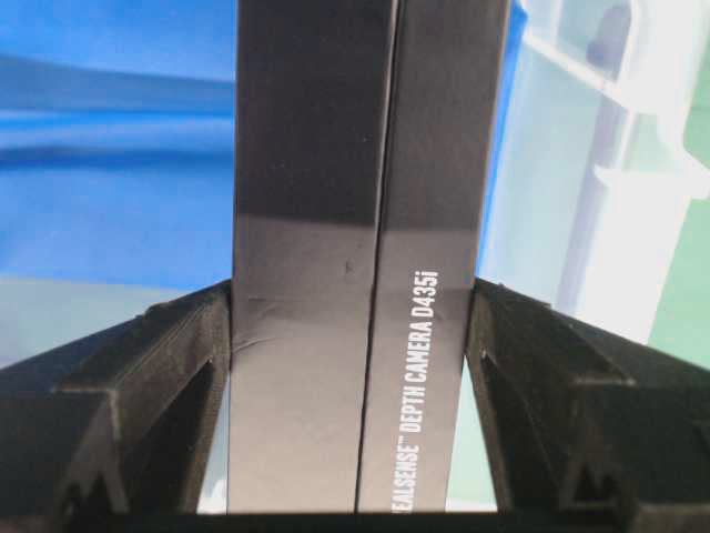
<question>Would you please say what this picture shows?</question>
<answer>A dark box printed with "Depth Camera D435i" is seen up close between two black gripper fingers, with blue material and a pale translucent item behind it.</answer>
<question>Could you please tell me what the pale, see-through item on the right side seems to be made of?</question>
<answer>Clear or translucent plastic</answer>
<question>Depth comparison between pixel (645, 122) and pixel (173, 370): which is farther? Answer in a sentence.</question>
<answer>Of the pair pixel (645, 122) and pixel (173, 370), the one farther out is pixel (645, 122).</answer>
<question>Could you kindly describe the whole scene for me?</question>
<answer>A long, dark grey box with white lettering runs down the middle of the view, with a black gripper finger on either side of it near the bottom. Behind it on the left is something bright blue with darker bands across it. On the right there is a pale, translucent plastic item, with a green surface visible at the edge.</answer>
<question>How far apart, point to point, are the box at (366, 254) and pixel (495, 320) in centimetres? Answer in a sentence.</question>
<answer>Pixel (495, 320) lies at a distance from the box at (366, 254) of about 2.8 cm.</answer>
